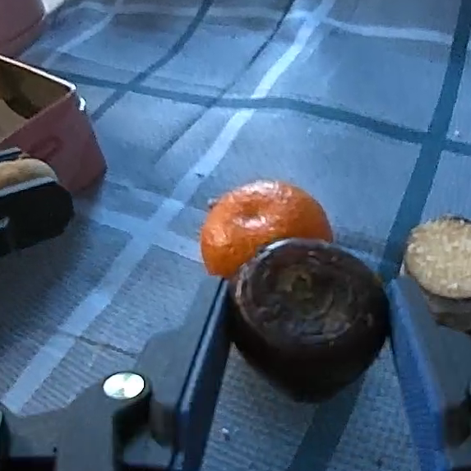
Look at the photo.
Edge to edge, the dark purple-brown round fruit at pixel <309, 320> spans 3.7 centimeters.
From the lens, the dark purple-brown round fruit at pixel <309, 320> is about 10.7 centimeters away.
The direct distance between the dark purple-brown round fruit at pixel <309, 320> and the small yellow fruit at pixel <12, 172> works out to 9.9 centimeters.
